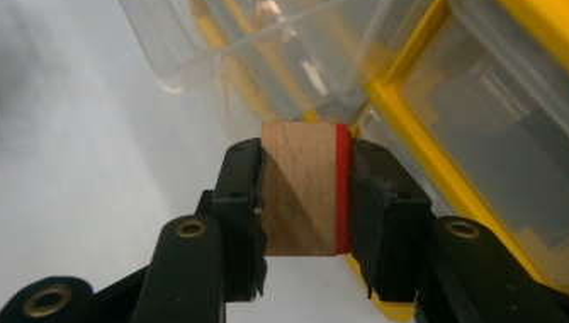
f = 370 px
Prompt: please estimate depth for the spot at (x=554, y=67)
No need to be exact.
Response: It's 4 inches away.

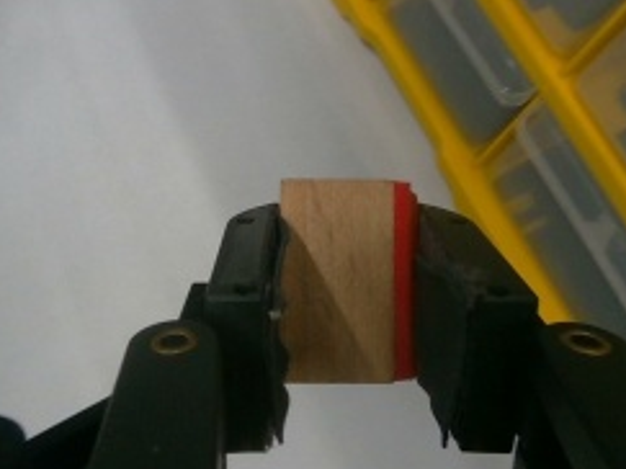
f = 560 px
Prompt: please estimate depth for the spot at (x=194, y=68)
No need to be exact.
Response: It's 13 inches away.

